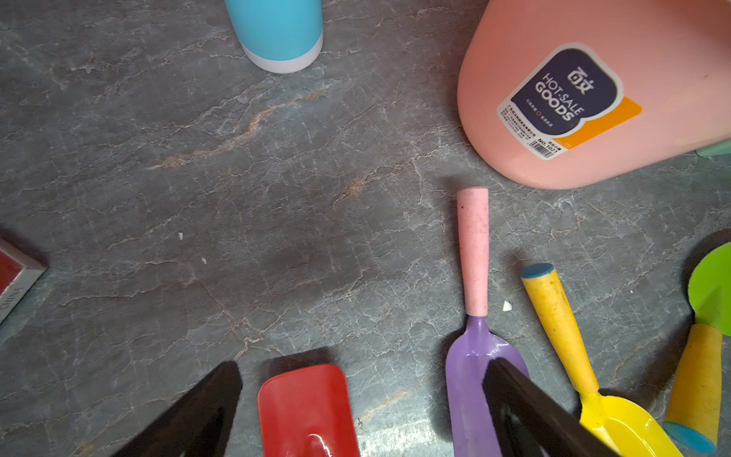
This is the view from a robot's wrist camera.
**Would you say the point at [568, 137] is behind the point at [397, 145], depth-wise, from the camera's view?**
no

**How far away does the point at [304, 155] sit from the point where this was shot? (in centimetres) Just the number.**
24.3

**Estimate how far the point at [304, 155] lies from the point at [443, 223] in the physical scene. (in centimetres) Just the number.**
14.4

